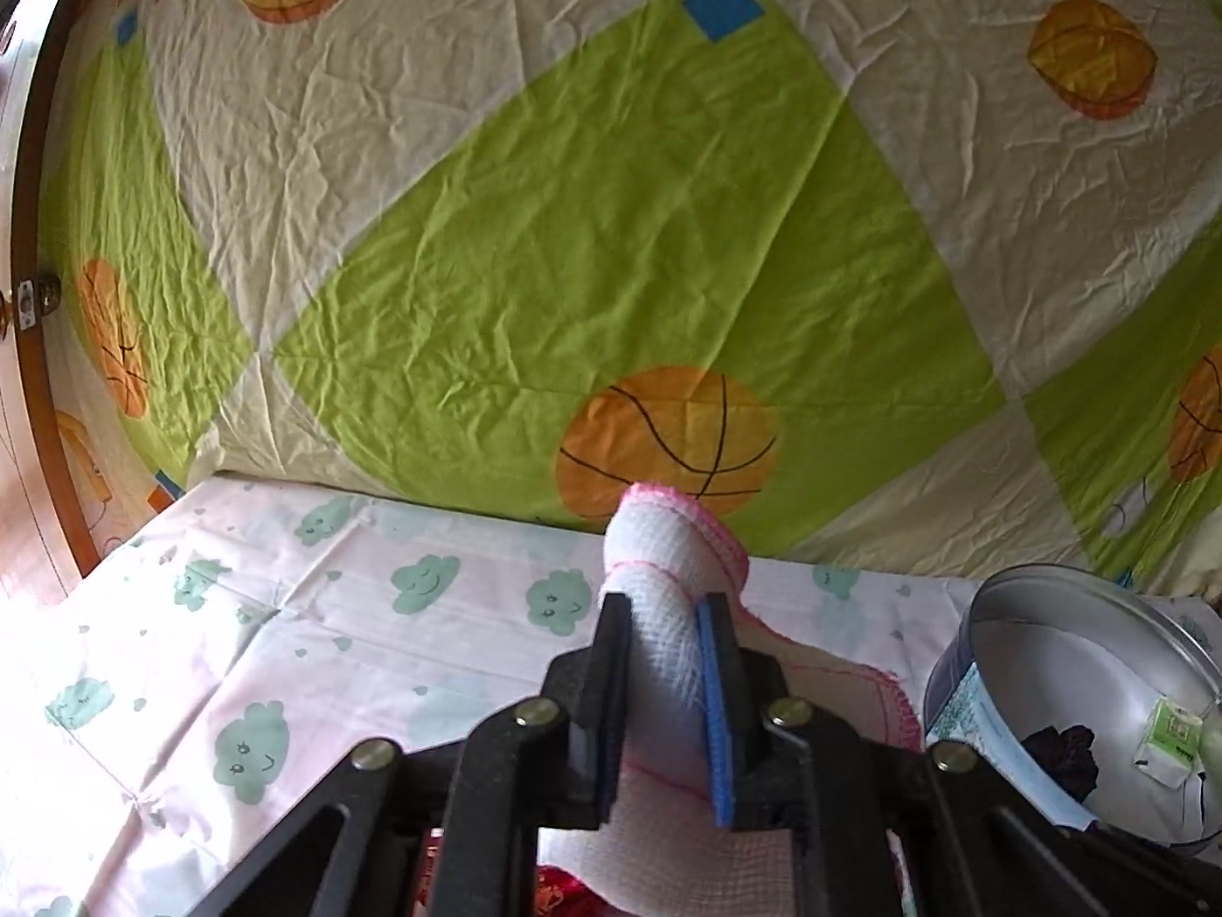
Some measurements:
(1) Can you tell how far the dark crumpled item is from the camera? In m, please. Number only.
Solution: 0.208
